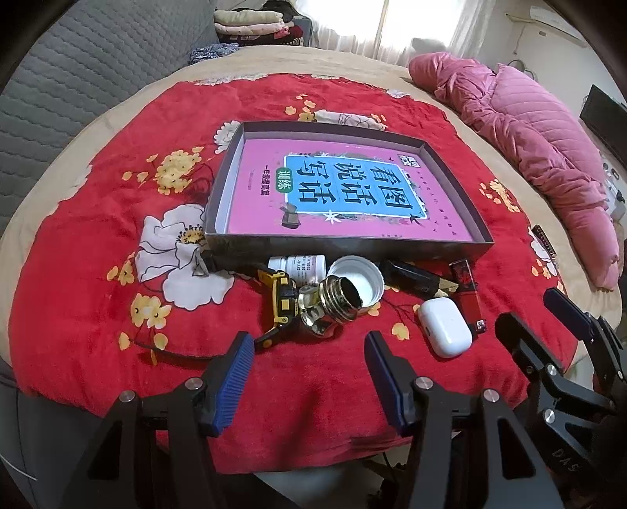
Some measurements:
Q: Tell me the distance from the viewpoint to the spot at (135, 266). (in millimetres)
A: Approximately 173 mm.
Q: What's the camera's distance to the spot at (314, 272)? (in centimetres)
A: It's 19.4 cm away.
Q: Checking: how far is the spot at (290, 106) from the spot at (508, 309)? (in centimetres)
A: They're about 48.3 cm apart.
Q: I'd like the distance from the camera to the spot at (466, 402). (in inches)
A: I'd estimate 2.6 in.
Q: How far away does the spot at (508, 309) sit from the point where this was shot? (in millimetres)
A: Close to 215 mm.
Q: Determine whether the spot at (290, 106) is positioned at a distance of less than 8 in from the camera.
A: No
